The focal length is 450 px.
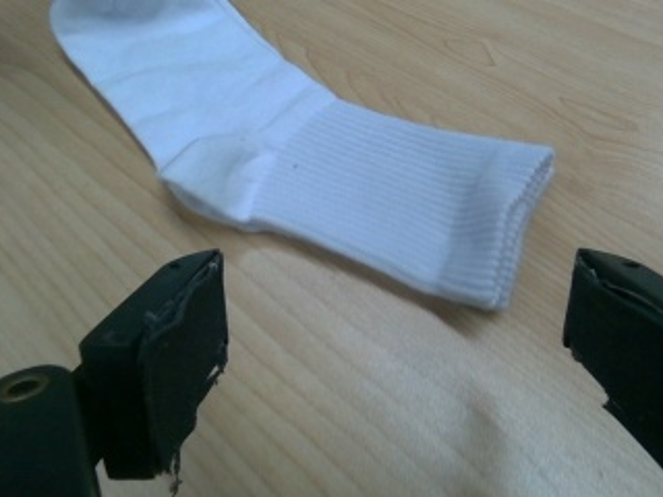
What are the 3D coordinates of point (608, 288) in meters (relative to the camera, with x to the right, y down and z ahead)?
(0.051, 0.007, 0.080)

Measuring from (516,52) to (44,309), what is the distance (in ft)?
0.812

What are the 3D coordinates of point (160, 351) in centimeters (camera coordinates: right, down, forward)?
(-2.6, 1.6, 7.0)

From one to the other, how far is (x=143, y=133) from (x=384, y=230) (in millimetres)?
126

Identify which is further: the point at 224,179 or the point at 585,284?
the point at 224,179

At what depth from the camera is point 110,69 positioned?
24.2 cm

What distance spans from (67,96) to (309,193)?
157 millimetres

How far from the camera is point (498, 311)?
160 millimetres

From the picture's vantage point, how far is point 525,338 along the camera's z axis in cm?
15.4

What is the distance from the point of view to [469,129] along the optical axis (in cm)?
20.5

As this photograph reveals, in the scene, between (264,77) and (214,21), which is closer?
(264,77)

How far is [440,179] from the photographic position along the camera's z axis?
17.8 cm

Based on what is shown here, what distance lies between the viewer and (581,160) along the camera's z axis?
0.189 m

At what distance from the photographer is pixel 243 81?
0.727 ft

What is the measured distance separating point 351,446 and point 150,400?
9.3 centimetres

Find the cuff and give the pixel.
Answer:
[438, 208]

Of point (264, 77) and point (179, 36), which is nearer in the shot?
point (264, 77)

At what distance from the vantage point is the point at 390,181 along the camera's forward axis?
18.3 centimetres
